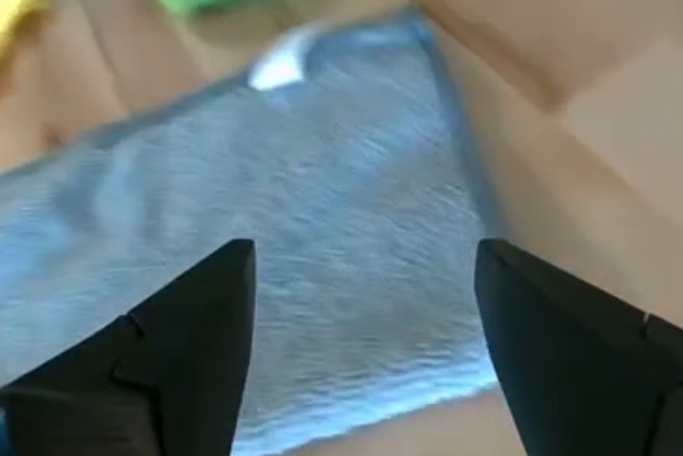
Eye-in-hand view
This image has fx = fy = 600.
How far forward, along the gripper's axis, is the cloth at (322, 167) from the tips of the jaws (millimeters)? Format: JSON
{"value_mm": 104}
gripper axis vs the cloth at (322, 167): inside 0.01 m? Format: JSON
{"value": false}
